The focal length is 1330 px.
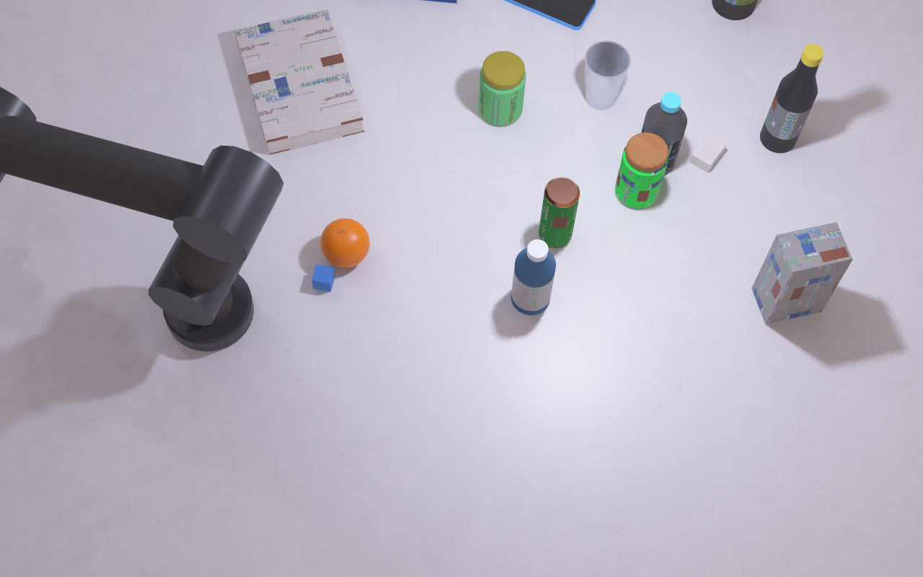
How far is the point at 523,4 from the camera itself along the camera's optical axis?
2.300 m

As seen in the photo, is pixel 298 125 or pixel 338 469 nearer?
pixel 338 469

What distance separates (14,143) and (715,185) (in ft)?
3.534

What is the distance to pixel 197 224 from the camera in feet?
5.353

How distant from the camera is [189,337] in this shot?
1971 millimetres

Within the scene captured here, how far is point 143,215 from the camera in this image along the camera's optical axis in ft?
6.903

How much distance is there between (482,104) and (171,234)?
0.539 metres

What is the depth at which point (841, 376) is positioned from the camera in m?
2.002

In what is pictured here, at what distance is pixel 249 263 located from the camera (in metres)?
2.069

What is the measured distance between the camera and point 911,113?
222.3 cm

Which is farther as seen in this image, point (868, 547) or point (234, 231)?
point (868, 547)

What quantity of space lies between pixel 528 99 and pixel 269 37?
44.5cm

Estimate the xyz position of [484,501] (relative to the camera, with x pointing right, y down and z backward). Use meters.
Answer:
(0.032, 0.304, -1.902)

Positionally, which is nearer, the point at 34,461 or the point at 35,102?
the point at 34,461

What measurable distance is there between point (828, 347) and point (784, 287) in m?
0.160

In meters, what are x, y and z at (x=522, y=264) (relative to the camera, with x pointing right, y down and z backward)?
(0.089, -0.035, -1.937)

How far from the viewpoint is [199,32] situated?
7.446ft
